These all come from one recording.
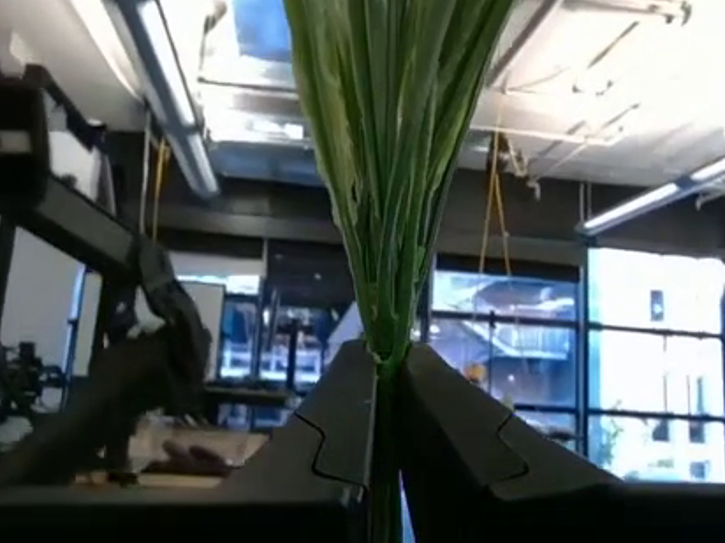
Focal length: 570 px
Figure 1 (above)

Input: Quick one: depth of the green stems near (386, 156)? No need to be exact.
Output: 0.1 metres
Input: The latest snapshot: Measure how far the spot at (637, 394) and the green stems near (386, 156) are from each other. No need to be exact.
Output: 5.0 metres
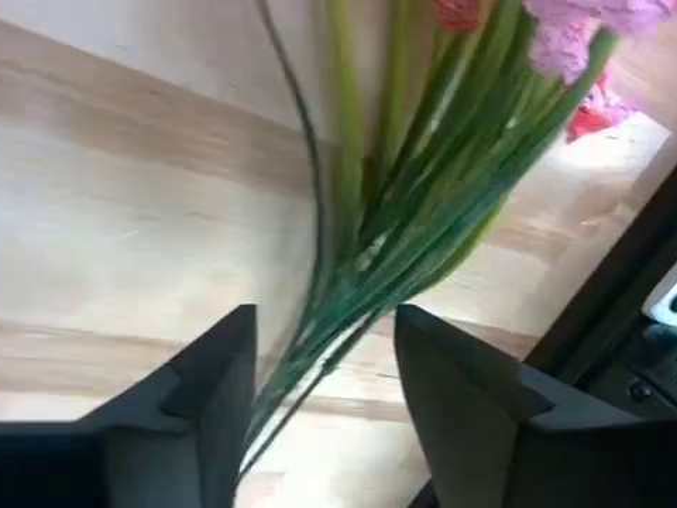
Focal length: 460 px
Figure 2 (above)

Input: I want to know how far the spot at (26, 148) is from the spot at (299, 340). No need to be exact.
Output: 0.1 metres
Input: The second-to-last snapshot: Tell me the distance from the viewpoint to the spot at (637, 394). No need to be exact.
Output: 4.5 metres
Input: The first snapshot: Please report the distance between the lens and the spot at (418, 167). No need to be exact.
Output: 0.1 metres
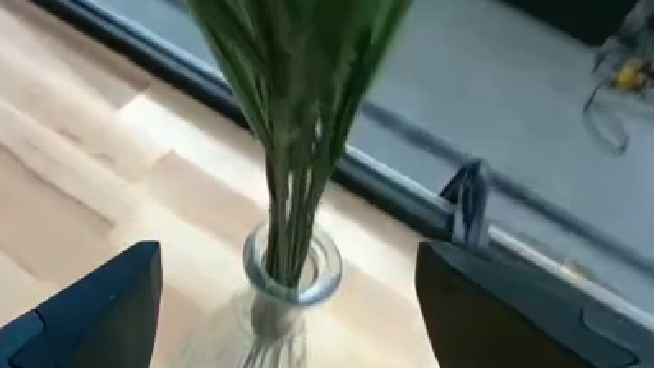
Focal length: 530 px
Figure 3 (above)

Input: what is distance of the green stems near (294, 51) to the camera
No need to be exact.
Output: 0.1 metres
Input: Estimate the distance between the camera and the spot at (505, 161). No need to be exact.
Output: 1.9 metres
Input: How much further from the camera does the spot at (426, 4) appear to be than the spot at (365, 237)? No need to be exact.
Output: 2.0 metres
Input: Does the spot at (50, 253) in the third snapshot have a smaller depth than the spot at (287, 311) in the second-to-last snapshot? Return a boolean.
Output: False
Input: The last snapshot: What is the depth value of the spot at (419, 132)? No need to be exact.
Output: 1.8 metres
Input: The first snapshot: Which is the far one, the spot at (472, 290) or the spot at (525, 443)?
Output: The spot at (472, 290)
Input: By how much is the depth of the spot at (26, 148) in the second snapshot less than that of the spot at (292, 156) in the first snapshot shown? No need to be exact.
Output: 4.2 metres
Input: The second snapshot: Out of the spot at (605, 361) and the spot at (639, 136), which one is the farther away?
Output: The spot at (605, 361)
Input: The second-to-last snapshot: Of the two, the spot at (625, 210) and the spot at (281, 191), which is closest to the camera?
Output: The spot at (281, 191)
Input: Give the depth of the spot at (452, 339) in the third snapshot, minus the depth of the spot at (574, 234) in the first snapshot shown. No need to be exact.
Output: -4.6 metres
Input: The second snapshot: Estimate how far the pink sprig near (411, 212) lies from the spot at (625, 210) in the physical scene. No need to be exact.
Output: 0.1 metres
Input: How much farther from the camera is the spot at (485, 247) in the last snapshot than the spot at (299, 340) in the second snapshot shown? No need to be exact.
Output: 0.2 metres
